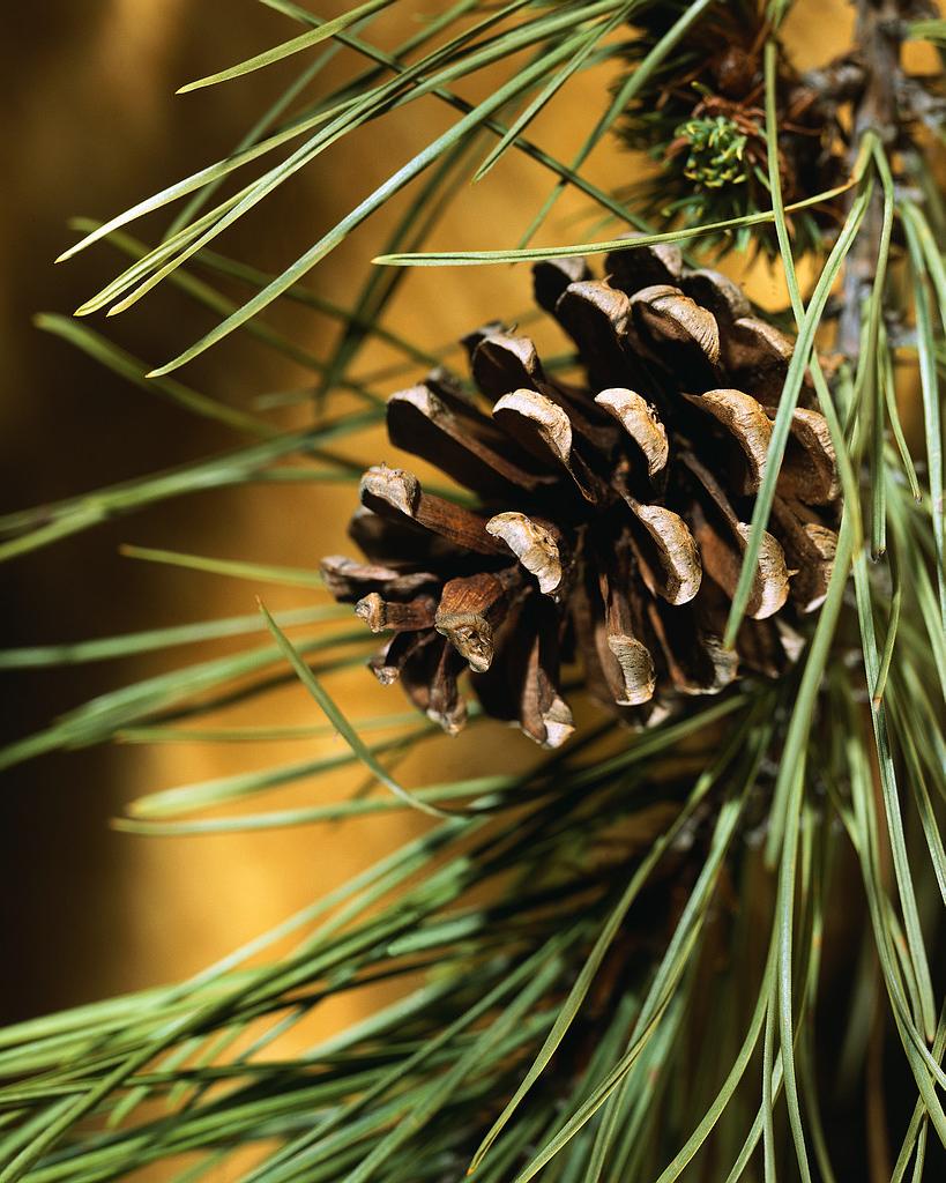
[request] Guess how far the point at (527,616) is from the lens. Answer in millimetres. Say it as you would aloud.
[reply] One hundred eighty-nine millimetres
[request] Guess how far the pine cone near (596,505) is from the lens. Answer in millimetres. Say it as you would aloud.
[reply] One hundred eighty-one millimetres
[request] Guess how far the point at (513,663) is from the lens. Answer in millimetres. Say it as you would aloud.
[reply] One hundred ninety millimetres
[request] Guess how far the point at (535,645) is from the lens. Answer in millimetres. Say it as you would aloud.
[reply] One hundred eighty-nine millimetres
